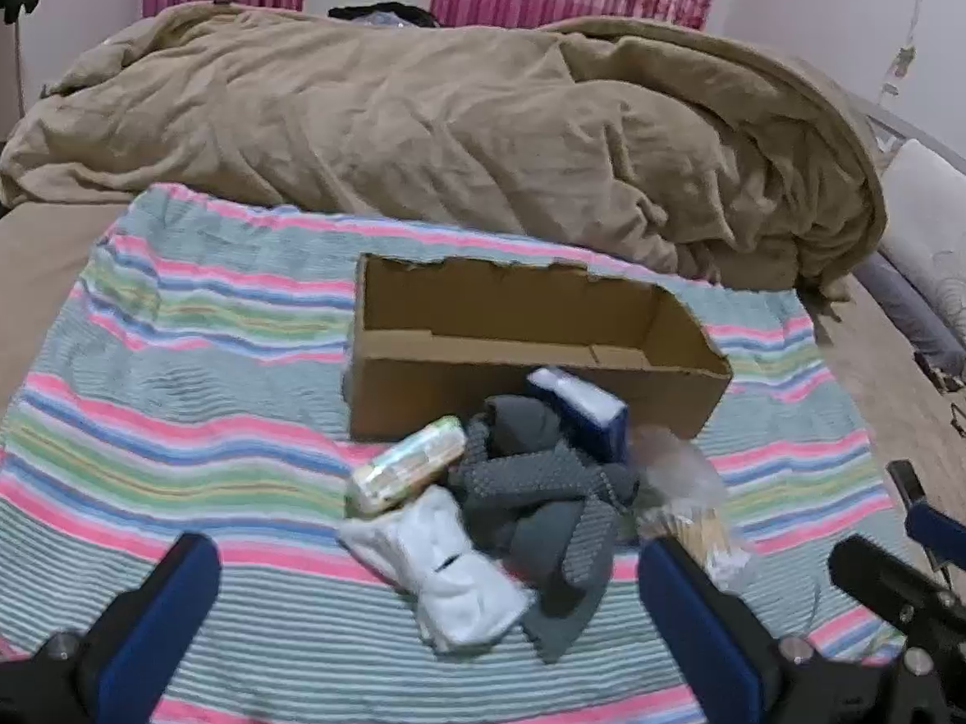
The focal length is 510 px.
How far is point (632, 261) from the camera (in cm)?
53.0
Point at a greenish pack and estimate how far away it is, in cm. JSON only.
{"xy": [408, 463], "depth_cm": 25.2}
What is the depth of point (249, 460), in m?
0.280
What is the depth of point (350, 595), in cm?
24.0
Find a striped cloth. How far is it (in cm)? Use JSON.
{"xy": [166, 394], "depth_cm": 31.8}
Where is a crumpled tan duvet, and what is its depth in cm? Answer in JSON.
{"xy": [428, 140], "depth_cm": 49.3}
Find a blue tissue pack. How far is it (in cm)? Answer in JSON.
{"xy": [581, 407], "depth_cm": 24.1}
